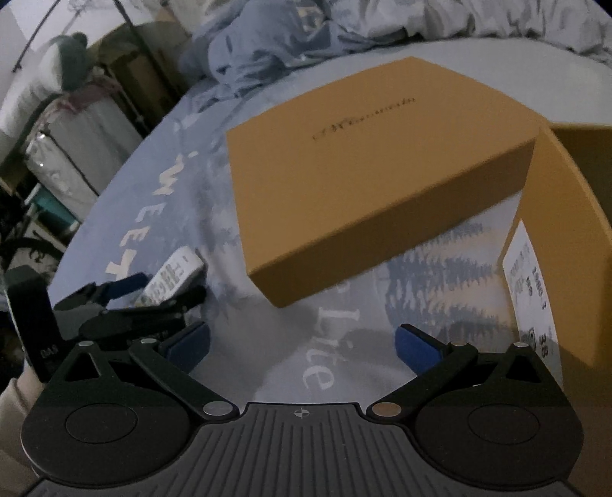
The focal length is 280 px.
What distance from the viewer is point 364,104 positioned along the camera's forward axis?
25.1 centimetres

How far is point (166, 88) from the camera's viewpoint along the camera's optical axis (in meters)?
1.02

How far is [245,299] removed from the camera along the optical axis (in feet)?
0.74

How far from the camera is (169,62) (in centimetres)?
100.1

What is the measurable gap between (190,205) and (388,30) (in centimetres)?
53.3

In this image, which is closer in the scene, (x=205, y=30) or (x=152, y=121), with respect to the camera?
(x=205, y=30)

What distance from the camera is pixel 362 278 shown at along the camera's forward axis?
201 millimetres

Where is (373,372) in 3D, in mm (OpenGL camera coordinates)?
(42, -70, -158)

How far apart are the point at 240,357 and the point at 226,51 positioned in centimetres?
76.7

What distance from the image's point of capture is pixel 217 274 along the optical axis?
0.26 m

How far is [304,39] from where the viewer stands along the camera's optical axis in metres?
0.50

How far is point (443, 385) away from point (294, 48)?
652mm

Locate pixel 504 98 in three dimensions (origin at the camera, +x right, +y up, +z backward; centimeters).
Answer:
(19.2, 15.0, -19.3)

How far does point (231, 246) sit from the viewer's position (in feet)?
0.89

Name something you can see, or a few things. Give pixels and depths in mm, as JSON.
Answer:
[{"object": "orange flat box", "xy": [364, 172], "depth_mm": 192}]

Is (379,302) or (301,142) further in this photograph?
(301,142)

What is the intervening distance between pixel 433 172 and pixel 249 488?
19.0 centimetres

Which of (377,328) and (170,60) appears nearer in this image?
(377,328)
